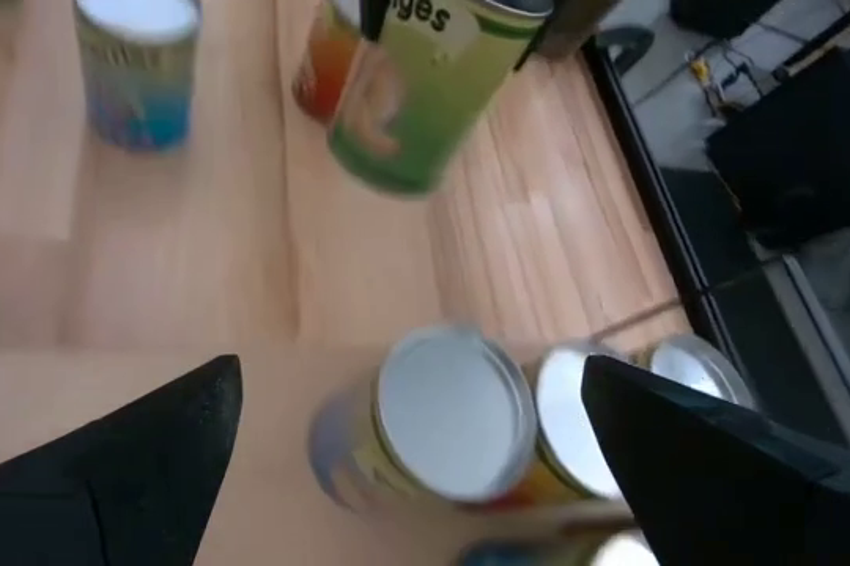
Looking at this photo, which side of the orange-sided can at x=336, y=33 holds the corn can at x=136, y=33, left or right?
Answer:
left
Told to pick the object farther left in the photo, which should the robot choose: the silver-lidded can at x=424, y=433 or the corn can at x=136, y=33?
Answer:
the corn can
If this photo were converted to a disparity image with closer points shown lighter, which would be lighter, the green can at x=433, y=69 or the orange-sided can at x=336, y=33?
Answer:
the green can
